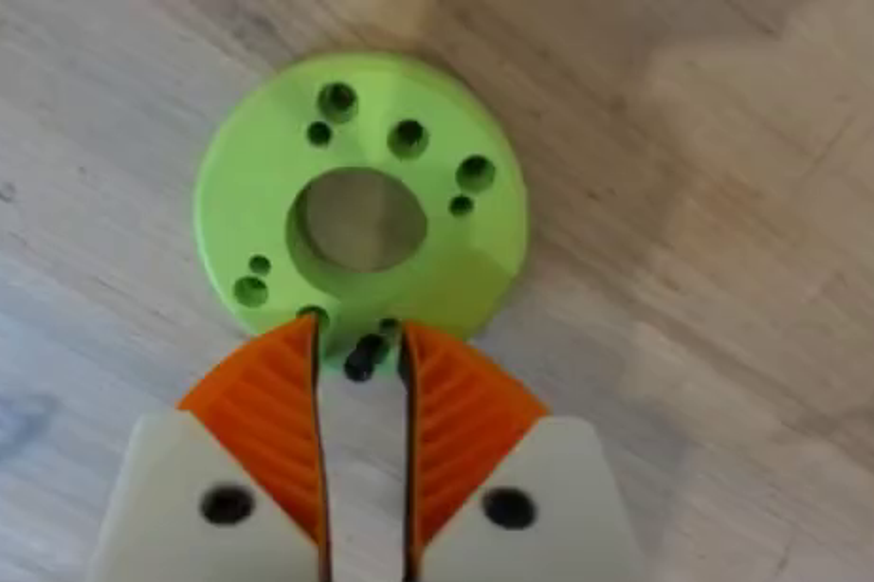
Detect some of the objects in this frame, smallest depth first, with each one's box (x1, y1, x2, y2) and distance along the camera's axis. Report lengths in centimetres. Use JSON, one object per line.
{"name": "black screw", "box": [199, 483, 254, 525], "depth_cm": 11.6}
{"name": "green ring disc", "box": [195, 53, 529, 362], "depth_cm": 16.8}
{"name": "black screw", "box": [343, 334, 387, 383], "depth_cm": 18.9}

